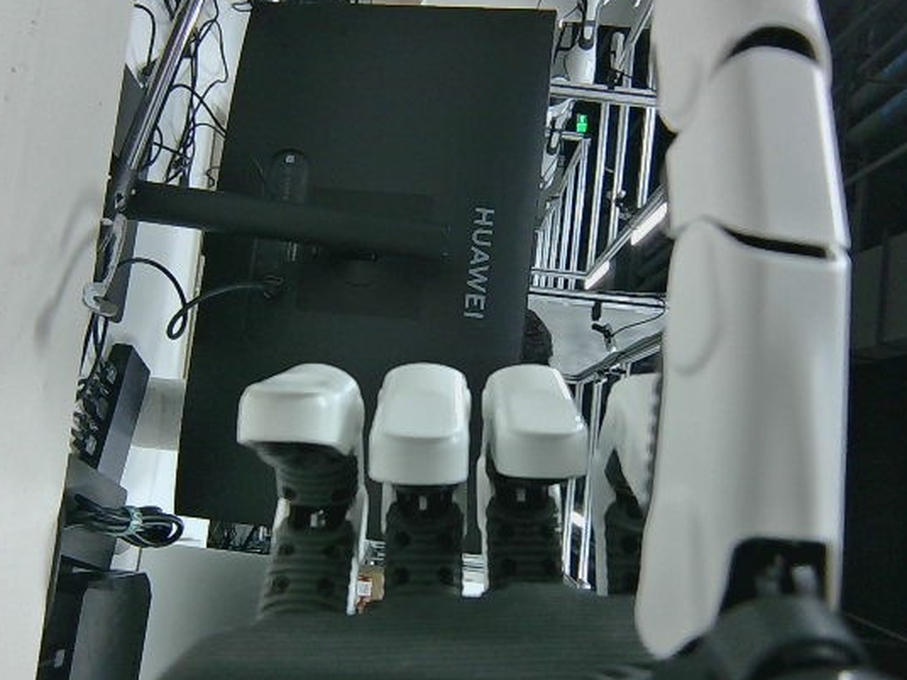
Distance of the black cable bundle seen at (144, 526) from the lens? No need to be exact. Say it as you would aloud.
Seventy-three centimetres.
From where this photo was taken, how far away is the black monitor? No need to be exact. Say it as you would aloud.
Seventy-six centimetres.
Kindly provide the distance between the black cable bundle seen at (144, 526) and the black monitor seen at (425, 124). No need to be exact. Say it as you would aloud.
Forty-seven centimetres.
